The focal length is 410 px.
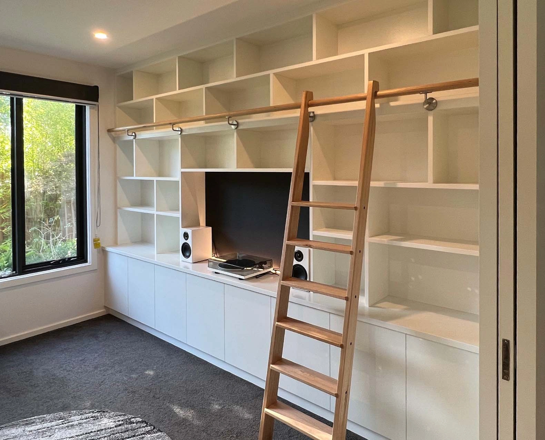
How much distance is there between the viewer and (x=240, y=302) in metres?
2.78

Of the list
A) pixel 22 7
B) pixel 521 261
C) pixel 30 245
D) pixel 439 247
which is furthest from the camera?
pixel 30 245

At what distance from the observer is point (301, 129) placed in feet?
7.41

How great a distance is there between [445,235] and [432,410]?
2.98 ft

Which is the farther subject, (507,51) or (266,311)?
(266,311)

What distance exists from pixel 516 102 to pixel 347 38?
5.73 feet

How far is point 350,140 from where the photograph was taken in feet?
8.70

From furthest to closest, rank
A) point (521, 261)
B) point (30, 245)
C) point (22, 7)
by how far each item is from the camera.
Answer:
1. point (30, 245)
2. point (22, 7)
3. point (521, 261)

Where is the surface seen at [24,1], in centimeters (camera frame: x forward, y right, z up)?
(250, -150, 132)

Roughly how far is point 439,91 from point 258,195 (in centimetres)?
152

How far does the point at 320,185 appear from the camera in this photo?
2.52 m

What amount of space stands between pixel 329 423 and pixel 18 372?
7.29ft

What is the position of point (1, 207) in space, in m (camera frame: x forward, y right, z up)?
(3.47, -2.28, 0.10)

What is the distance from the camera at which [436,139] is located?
6.84 ft

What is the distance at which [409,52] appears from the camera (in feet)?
7.43

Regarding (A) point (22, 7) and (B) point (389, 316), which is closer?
(B) point (389, 316)

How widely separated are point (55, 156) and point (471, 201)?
3.45 m

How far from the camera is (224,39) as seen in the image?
3045mm

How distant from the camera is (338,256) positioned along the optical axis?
8.89ft

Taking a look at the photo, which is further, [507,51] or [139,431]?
[139,431]

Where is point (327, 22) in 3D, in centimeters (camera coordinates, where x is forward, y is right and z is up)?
(257, 35, 123)

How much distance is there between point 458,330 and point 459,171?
0.84 metres

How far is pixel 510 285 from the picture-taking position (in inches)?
45.0
